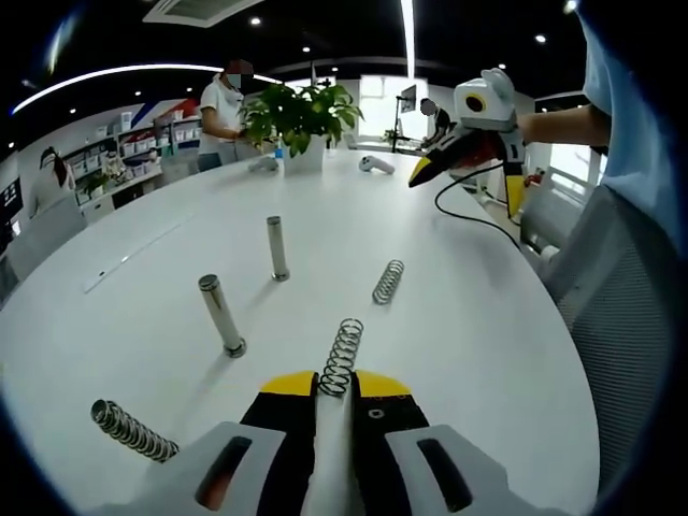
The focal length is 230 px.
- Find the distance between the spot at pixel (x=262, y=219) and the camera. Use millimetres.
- It's about 333 millimetres away.
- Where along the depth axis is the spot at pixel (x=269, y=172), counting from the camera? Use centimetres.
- 74.1 centimetres, roughly.
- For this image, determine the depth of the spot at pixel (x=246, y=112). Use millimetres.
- Roughly 566 millimetres.
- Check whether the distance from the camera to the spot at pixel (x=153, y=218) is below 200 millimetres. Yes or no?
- No
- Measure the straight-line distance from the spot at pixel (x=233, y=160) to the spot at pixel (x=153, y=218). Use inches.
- The distance is about 41.5 inches.
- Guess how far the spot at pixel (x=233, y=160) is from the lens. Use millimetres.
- Its depth is about 1228 millimetres.
